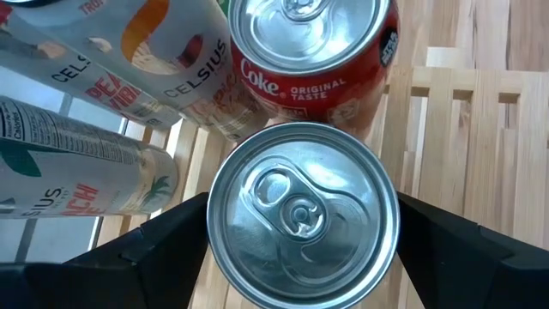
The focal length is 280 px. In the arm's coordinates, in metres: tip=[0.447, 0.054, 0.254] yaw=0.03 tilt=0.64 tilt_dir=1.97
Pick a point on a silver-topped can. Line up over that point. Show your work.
Silver-topped can: at (302, 214)
Going straight down, the gripper lands at: (301, 205)
Error right in the picture ≈ 0.005 m
Error up in the picture ≈ -0.004 m
Picture right, in the arm's axes = (cos(yaw), sin(yaw)) = (cos(0.03), sin(0.03)) = (1.000, 0.030)
Picture up, in the arm's axes = (-sin(yaw), cos(yaw)) = (-0.030, 1.000)
Move = error right · picture right + error up · picture up = 0.005 · (1.000, 0.030) + (-0.004) · (-0.030, 1.000) = (0.005, -0.004) m
New position = tip + move = (0.447, 0.054) + (0.005, -0.004) = (0.452, 0.050) m
Distance to move = √(0.005² + (-0.004)²) = 0.006 m
Lined up before the move (within 0.02 m)? 0.006 < 0.02, so yes
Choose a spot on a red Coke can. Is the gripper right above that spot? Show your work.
Red Coke can: at (319, 52)
Going straight down, the gripper lands at: (301, 205)
Error right in the picture ≈ 0.012 m
Error up in the picture ≈ 0.043 m
Picture right, in the arm's axes = (cos(yaw), sin(yaw)) = (cos(0.03), sin(0.03)) = (1.000, 0.030)
Picture up, in the arm's axes = (-sin(yaw), cos(yaw)) = (-0.030, 1.000)
Move = error right · picture right + error up · picture up = 0.012 · (1.000, 0.030) + 0.043 · (-0.030, 1.000) = (0.011, 0.043) m
New position = tip + move = (0.447, 0.054) + (0.011, 0.043) = (0.458, 0.097) m
Distance to move = √(0.011² + 0.043²) = 0.044 m
Lined up (within 0.02 m)? 0.044 ≥ 0.02, so no
